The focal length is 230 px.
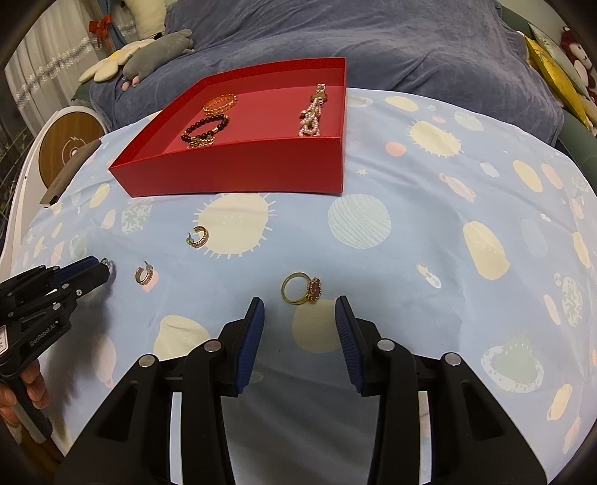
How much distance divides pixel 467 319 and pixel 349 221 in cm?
10.6

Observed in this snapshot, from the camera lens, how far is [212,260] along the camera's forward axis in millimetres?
157

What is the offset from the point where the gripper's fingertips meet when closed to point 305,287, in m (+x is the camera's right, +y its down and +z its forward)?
(0.003, -0.009, 0.009)

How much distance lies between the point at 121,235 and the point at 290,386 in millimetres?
212

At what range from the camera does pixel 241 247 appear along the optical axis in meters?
0.16

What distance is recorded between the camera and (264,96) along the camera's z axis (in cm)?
29.5

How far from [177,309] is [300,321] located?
0.282 ft

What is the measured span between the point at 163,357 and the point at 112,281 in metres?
0.10

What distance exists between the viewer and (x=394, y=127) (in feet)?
0.72

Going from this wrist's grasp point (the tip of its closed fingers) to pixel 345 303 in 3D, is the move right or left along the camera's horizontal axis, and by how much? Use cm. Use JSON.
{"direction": "right", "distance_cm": 2.2}

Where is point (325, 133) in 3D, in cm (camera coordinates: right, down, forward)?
(2.7, -11.1, 21.4)

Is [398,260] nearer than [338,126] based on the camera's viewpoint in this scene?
Yes

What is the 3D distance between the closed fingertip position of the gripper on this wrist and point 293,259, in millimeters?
33

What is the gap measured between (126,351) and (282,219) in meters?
0.16

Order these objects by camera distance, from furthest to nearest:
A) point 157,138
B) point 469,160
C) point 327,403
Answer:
point 157,138 > point 469,160 > point 327,403

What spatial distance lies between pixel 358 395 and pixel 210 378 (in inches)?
3.19

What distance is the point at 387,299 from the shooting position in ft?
0.41

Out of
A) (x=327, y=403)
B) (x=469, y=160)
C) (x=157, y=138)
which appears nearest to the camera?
(x=327, y=403)

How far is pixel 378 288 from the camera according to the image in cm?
13.2

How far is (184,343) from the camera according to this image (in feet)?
0.41

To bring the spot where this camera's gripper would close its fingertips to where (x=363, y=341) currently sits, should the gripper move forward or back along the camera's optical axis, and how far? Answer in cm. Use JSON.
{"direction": "back", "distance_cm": 4.8}

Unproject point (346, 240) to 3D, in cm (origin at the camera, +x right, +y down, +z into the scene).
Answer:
(3.2, -0.1, 15.2)

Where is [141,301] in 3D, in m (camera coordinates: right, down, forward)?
(-0.123, 0.046, 0.145)

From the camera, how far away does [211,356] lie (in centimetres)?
7.1

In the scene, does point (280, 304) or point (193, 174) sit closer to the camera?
point (280, 304)

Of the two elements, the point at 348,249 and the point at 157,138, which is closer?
the point at 348,249

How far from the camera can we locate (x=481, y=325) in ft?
0.34
